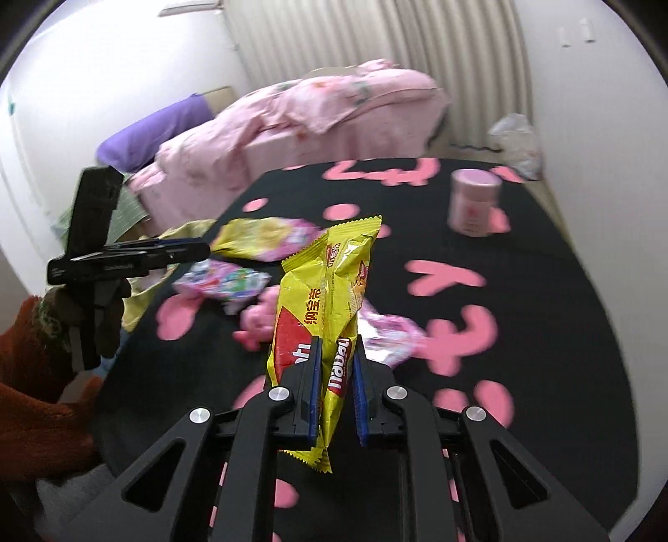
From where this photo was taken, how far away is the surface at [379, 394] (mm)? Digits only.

80

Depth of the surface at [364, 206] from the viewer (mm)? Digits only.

347

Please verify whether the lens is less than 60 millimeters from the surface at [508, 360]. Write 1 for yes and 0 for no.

0

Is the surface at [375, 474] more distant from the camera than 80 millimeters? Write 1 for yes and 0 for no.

1

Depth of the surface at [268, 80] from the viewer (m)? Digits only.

2.132

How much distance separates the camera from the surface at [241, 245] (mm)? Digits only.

300

